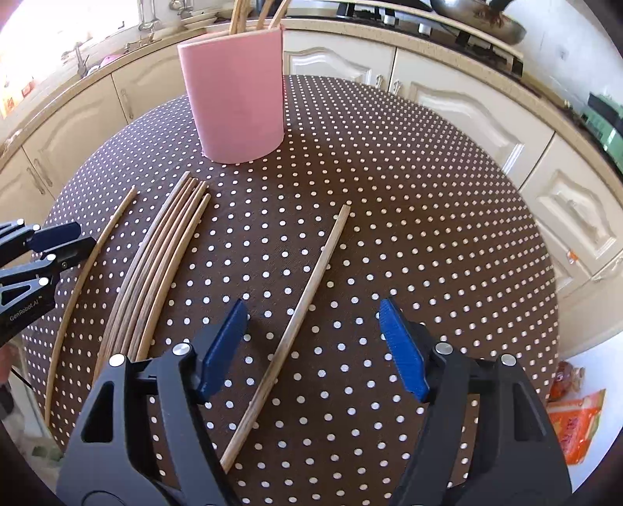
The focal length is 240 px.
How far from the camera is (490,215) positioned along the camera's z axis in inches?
6.84

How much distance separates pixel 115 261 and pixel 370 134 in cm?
26.1

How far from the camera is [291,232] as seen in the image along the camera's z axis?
0.510 ft

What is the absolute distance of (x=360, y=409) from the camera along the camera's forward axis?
0.096 metres

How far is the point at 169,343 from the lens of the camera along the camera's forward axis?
4.30 inches

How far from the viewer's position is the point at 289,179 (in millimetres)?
184

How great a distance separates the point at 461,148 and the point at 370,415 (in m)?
0.282

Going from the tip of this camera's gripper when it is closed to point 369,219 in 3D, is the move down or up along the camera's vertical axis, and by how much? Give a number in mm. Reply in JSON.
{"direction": "up", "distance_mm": 51}

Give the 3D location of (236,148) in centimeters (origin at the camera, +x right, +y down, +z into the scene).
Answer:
(-6.4, -7.6, 18.3)

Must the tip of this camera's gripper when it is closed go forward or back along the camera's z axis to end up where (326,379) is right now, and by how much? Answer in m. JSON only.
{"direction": "back", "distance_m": 0.024}

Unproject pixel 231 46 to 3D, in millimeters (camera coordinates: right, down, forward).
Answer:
(-54, -125, 111)

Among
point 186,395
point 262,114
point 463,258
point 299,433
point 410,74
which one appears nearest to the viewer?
point 186,395

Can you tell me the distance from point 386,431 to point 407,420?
0.49 inches

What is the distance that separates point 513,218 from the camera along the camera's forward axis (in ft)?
0.581

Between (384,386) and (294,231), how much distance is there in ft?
0.356

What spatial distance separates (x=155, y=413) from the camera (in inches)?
3.28

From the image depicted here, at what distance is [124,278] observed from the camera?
12.9 cm

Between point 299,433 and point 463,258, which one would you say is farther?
point 463,258

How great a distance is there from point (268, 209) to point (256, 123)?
2.86 inches

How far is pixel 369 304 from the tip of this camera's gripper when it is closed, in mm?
30

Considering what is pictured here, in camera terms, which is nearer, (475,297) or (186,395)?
(186,395)

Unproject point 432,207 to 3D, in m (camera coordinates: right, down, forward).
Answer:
(0.094, -0.025, 0.174)

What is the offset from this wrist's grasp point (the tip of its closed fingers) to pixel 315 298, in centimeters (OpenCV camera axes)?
(0.0, -0.4, 0.2)

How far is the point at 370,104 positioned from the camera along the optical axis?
0.906 ft

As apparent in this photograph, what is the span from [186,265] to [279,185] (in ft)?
0.297

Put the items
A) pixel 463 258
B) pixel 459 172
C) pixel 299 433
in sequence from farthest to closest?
pixel 459 172 → pixel 463 258 → pixel 299 433

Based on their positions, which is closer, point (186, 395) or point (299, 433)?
point (186, 395)
